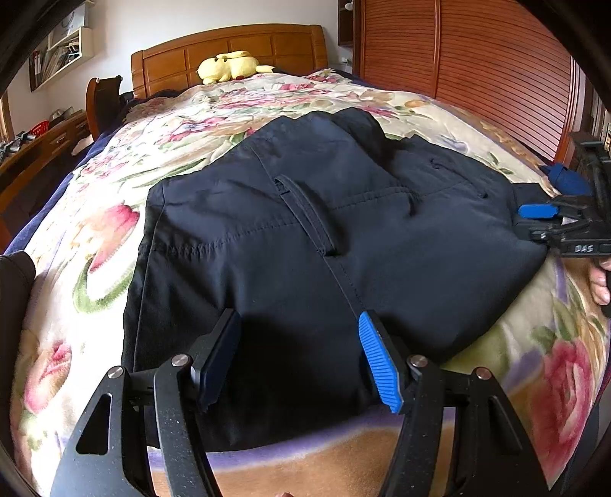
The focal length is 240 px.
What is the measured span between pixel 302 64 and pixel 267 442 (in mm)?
1965

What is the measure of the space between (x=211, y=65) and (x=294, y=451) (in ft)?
5.36

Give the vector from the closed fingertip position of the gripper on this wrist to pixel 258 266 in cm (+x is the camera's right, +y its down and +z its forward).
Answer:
(-2.7, -2.9, 2.0)

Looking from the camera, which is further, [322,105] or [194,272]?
[322,105]

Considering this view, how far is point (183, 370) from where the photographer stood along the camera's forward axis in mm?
69

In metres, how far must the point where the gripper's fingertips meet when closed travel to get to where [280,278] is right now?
0.03

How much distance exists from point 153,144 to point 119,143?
29.9cm

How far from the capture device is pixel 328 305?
13.5 centimetres

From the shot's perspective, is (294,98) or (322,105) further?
(294,98)

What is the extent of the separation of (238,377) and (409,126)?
0.62 m

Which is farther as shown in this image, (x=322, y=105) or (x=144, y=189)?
(x=322, y=105)

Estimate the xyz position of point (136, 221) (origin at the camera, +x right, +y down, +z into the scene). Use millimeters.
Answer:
(-195, -42, 227)

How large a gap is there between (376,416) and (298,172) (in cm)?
19.9

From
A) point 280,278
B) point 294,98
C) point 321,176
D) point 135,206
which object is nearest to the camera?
point 280,278

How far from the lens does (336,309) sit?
133 mm

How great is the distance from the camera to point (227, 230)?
0.553ft

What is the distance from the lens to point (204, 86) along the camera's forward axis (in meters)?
1.02

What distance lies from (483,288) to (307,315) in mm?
122

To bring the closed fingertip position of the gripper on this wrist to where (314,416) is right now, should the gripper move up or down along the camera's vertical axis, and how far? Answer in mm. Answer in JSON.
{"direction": "down", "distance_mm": 45}

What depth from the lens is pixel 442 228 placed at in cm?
16.2

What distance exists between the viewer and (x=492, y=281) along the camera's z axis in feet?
0.41

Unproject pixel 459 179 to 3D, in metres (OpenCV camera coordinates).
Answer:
(0.180, -0.088, 0.209)

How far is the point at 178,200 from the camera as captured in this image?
208 millimetres

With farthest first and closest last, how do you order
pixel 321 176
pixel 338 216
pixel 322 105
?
pixel 322 105, pixel 321 176, pixel 338 216

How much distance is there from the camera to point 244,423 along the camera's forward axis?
0.305ft

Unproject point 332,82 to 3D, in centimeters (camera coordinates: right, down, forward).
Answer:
(20.3, -109.6, 116.9)

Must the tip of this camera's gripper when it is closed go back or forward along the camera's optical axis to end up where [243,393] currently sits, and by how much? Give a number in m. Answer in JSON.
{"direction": "back", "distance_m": 0.028}
